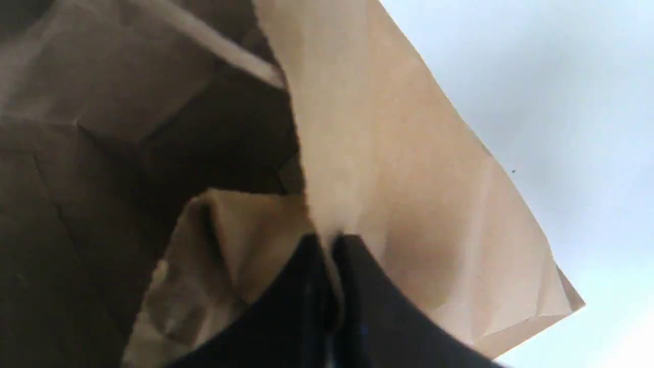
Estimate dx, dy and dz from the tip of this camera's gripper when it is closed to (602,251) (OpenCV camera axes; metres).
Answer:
(0.154, 0.024, 0.147)

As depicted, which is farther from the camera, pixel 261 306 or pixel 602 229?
pixel 602 229

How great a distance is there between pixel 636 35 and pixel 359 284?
273mm

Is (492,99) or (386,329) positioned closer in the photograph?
(386,329)

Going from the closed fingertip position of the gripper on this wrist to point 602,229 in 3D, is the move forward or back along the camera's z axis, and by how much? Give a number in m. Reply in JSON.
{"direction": "forward", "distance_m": 0.147}

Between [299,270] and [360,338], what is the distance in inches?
1.07

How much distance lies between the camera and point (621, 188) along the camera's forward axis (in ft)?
0.876

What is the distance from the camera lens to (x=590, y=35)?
275mm

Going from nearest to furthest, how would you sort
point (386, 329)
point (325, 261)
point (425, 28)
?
point (386, 329) → point (325, 261) → point (425, 28)

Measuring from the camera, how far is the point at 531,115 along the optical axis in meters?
0.267

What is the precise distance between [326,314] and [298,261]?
1.8cm

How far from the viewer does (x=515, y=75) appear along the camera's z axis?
0.266 meters

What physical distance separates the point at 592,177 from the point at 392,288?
8.94 inches

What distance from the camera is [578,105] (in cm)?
27.0

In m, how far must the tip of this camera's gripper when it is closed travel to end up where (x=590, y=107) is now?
0.219

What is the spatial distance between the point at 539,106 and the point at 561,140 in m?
0.024

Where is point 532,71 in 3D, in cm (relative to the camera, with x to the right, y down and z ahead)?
(11.5, -4.9, 26.8)

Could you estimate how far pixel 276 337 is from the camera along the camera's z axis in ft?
0.227

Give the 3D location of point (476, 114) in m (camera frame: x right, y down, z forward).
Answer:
(0.082, -0.024, 0.265)

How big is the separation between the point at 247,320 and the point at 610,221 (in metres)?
0.258

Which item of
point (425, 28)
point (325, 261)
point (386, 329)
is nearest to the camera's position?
point (386, 329)

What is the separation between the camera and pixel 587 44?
274 millimetres

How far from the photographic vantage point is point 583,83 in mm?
271

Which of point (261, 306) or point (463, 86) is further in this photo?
point (463, 86)

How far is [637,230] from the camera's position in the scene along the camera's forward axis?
265 millimetres

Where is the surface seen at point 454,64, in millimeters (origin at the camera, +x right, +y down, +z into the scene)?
(68, -52, 260)
